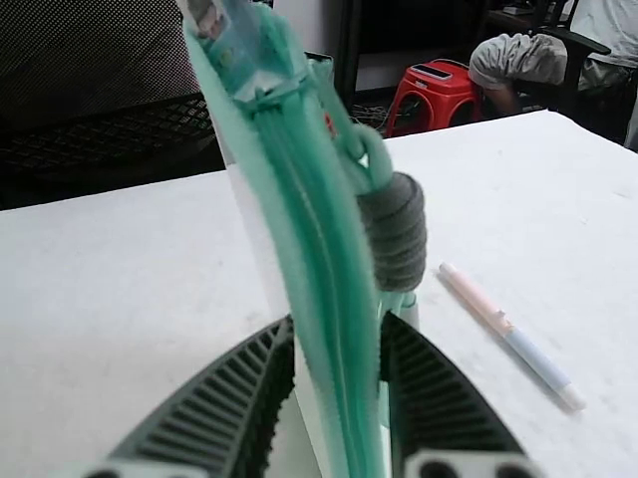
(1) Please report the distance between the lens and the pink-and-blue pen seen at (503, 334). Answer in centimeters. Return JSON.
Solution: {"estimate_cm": 32.8}
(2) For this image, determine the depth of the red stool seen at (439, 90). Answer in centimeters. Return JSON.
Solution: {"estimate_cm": 191.9}
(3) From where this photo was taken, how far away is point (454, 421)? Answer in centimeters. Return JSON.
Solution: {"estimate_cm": 9.2}
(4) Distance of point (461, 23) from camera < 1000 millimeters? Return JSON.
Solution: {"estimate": false}
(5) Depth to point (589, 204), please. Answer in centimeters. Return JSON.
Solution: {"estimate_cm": 48.1}
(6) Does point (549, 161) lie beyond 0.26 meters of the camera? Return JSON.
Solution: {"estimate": true}
